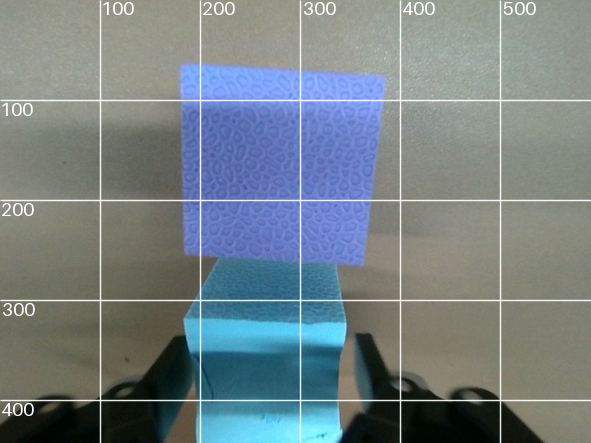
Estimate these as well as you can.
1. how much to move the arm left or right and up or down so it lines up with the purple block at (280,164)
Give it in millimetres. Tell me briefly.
To aim the arm at the purple block at (280,164), jog it 5mm right and 83mm up.
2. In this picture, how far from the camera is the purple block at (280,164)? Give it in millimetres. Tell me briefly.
The purple block at (280,164) is at a depth of 103mm.
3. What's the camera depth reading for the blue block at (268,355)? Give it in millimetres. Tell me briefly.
The blue block at (268,355) lies at roughly 118mm from the camera.
